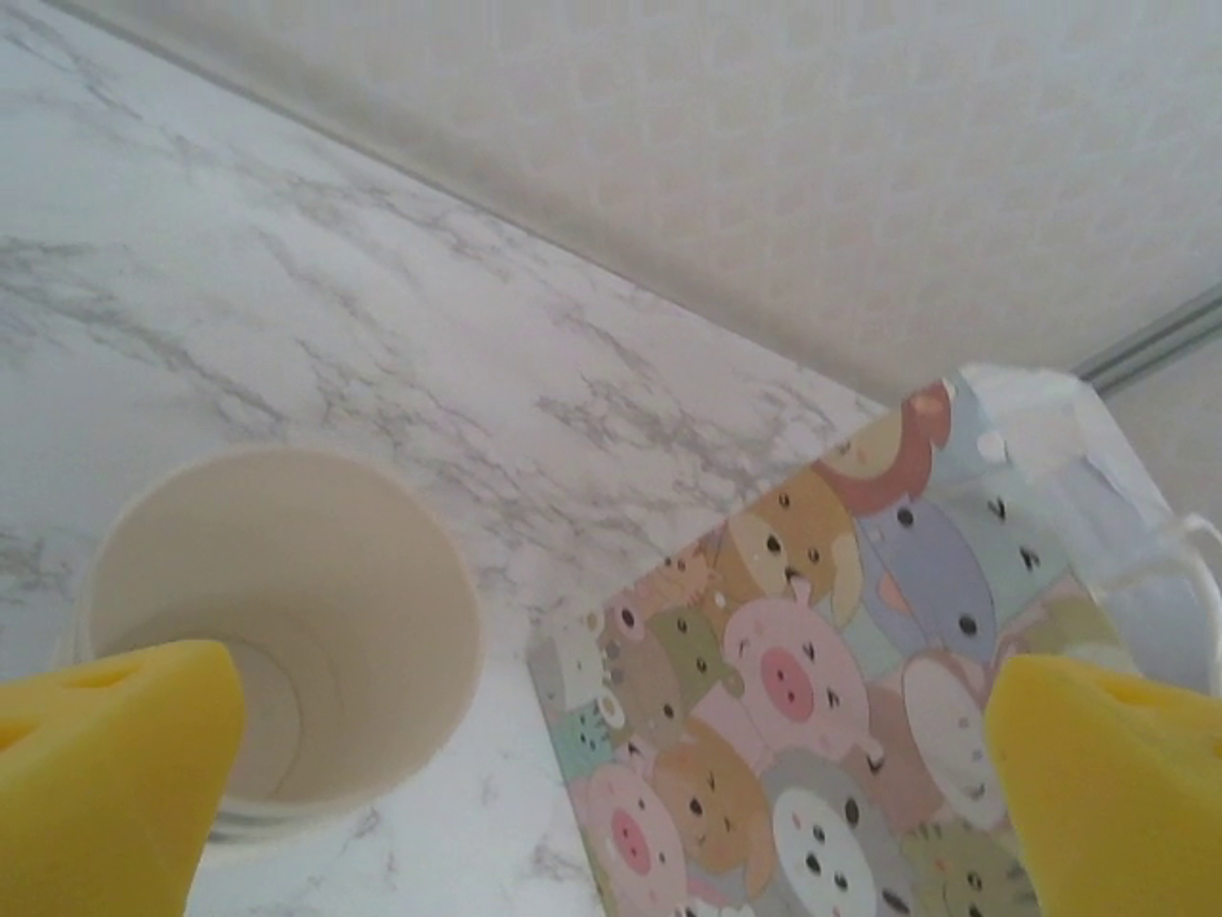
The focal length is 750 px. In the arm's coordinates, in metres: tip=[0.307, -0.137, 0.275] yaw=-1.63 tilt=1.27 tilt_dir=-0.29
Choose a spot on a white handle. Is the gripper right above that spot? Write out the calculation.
White handle: pixel (1180, 568)
Spot straight below the gripper: (359, 822)
Gap right in the picture ≈ 0.230 m
Gap up in the picture ≈ 0.094 m
Picture right, in the arm's axes = (cos(yaw), sin(yaw)) = (cos(-1.63), sin(-1.63)) = (-0.059, -0.998)
Picture up, in the arm's axes = (-sin(yaw), cos(yaw)) = (0.998, -0.059)
Move = gap right × picture right + gap up × picture up = 0.230 × (-0.059, -0.998) + 0.094 × (0.998, -0.059) = (0.080, -0.235) m
New position = tip + move = (0.307, -0.137) + (0.080, -0.235) = (0.387, -0.372) m
Distance to move = √(0.080² + (-0.235)²) = 0.248 m
Lined up (within 0.02 m)? 0.248 ≥ 0.02, so no
